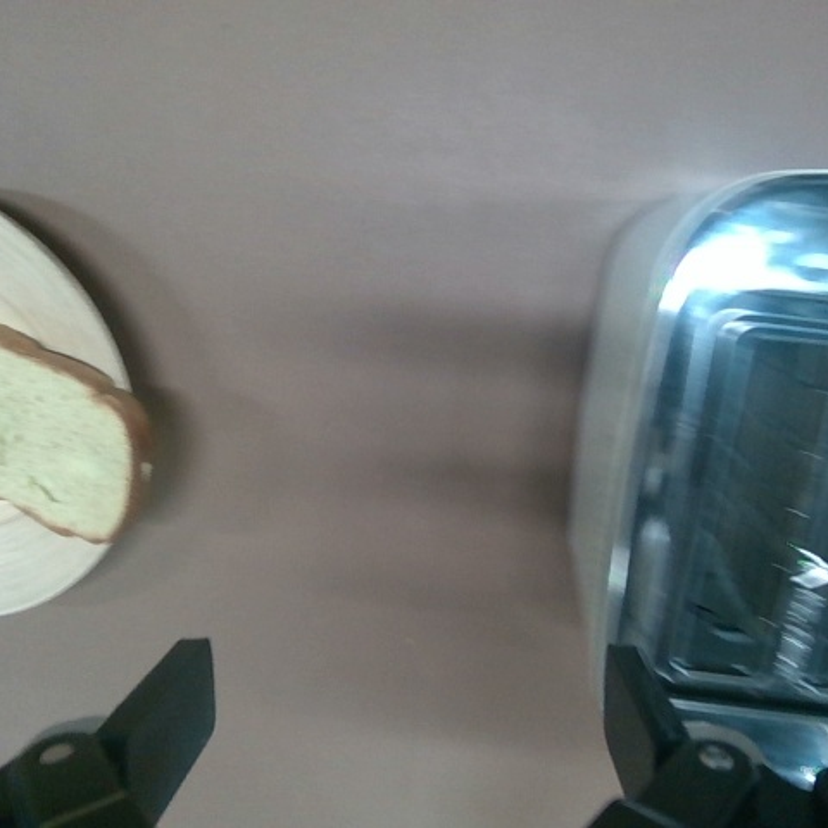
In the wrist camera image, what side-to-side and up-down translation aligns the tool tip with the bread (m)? Shift 0.240 meters to the left and 0.016 meters up.
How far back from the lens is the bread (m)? I'd estimate 0.419 meters.
